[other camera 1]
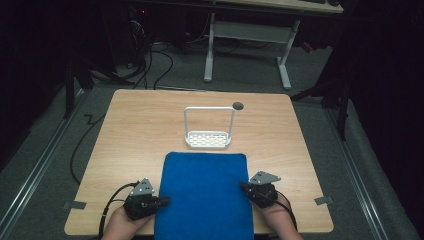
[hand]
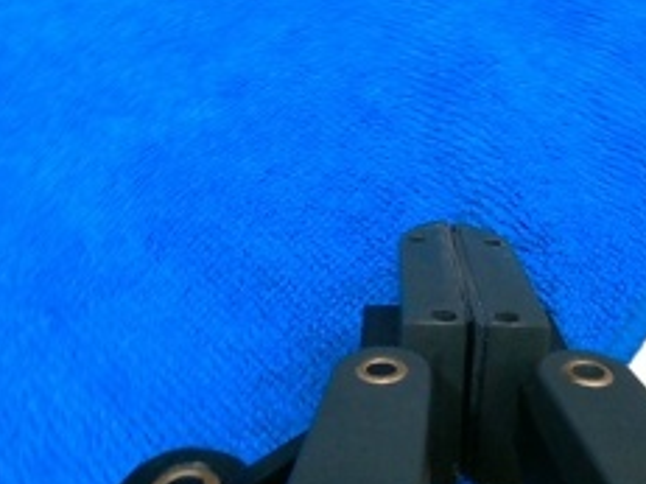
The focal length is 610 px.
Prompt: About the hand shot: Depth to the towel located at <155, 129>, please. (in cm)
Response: around 16.2 cm

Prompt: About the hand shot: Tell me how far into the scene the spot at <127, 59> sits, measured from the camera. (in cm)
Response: around 17.6 cm

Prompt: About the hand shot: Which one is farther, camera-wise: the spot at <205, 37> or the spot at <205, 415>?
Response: the spot at <205, 37>

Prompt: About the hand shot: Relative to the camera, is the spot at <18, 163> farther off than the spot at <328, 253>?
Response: yes

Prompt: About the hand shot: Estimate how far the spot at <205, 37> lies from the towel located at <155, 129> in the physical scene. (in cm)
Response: around 3.4 cm

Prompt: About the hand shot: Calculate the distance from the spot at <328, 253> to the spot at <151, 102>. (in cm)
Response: around 7.2 cm

